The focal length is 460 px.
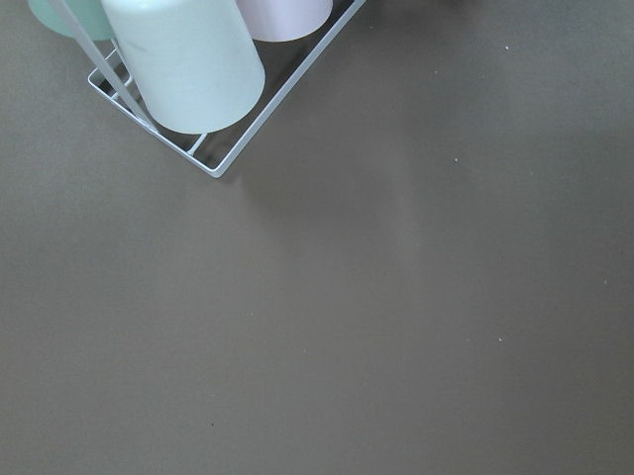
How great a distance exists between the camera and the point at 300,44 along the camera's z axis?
15.40 inches

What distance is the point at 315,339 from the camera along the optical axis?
34.0 cm

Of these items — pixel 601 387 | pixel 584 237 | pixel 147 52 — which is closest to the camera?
pixel 147 52

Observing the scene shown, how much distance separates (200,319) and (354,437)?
0.140 m

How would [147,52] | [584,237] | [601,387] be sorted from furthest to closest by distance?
[584,237] → [601,387] → [147,52]

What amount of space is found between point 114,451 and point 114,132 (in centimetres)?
24.5

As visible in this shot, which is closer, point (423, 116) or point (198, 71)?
point (198, 71)

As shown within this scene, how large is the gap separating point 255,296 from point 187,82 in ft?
0.531

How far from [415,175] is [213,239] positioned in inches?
6.56

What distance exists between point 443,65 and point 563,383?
0.873 feet

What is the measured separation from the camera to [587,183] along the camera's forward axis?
364 mm

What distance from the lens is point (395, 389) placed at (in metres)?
0.332

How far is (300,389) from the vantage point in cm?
33.2

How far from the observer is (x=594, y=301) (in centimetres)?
34.4

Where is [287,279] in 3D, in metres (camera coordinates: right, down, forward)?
(-0.023, 0.030, 0.349)

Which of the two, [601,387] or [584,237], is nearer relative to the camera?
[601,387]

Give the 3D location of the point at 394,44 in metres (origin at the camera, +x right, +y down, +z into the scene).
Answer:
(0.066, -0.167, 0.392)

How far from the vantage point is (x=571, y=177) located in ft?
1.198

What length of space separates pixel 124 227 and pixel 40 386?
0.426ft

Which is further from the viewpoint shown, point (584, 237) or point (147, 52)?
point (584, 237)

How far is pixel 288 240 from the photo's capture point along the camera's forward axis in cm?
35.6

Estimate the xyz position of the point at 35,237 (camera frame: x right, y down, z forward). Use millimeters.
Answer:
(-220, -2, 358)

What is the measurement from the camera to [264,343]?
1.113 ft
